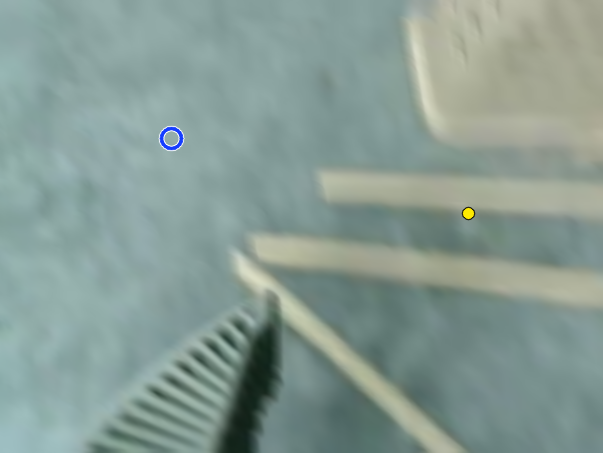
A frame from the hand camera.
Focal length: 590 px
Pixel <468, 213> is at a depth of 27 cm.
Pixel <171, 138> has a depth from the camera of 24 cm.
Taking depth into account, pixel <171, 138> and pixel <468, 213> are 14 cm apart.
